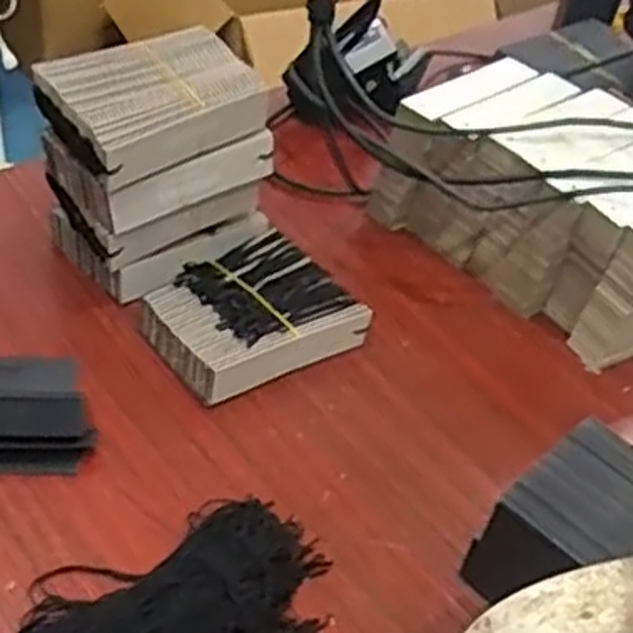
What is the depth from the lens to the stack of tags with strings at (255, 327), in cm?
65.3
